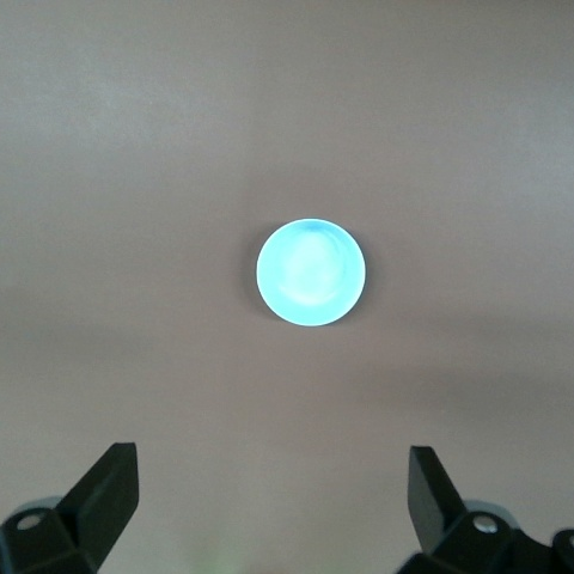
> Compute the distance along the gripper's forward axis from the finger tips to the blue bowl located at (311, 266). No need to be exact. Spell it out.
Fifteen inches
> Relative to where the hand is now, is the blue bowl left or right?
Right
